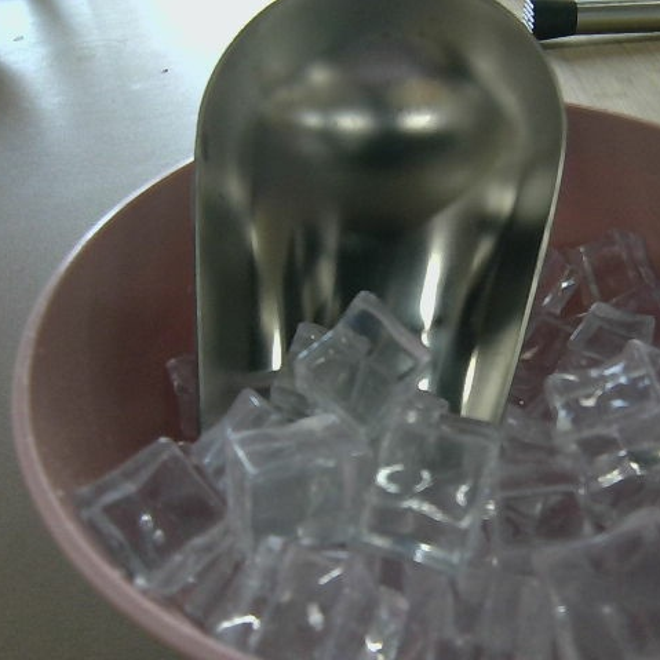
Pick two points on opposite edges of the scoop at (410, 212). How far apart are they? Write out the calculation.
Physical span ≈ 9.4 cm
Endpoints: (196, 212), (551, 212)
Apparent span = 551 - 196 = 355 px
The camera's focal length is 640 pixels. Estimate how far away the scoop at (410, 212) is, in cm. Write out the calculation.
Distance from the camera = focal length × physical span / apparent span = 640 × 9.4 / 355 = 16.9 cm
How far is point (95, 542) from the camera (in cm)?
11.7
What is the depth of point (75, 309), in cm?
15.4
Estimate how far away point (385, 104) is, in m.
0.168
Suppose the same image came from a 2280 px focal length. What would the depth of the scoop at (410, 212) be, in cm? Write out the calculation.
Distance from the camera = focal length × physical span / apparent span = 2280 × 9.4 / 355 = 60.4 cm
